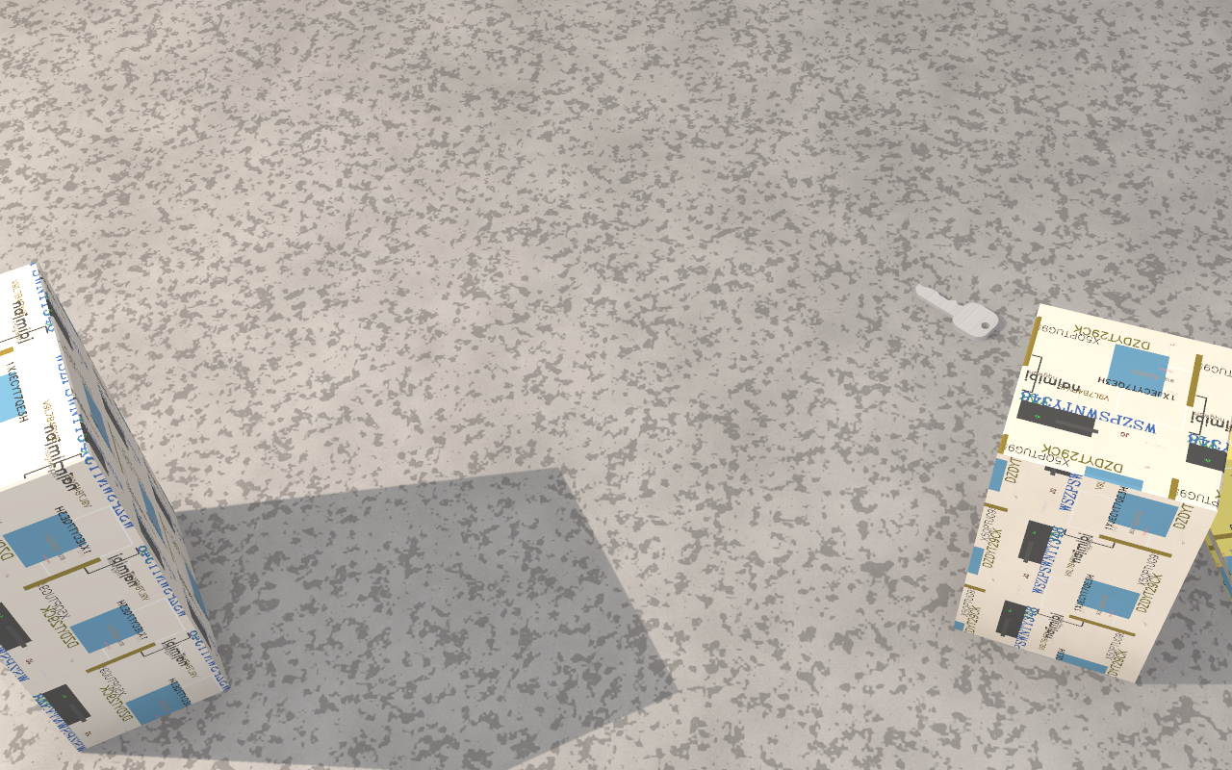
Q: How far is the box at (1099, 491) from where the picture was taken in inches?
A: I'd estimate 18.8 inches.
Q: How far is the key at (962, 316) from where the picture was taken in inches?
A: I'd estimate 26.6 inches.
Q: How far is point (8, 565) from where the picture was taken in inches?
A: I'd estimate 18.7 inches.
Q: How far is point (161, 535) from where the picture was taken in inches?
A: I'd estimate 21.8 inches.
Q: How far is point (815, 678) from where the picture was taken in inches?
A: I'd estimate 22.4 inches.
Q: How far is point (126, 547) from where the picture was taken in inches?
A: I'd estimate 19.4 inches.
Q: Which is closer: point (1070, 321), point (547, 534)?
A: Looks like point (1070, 321).
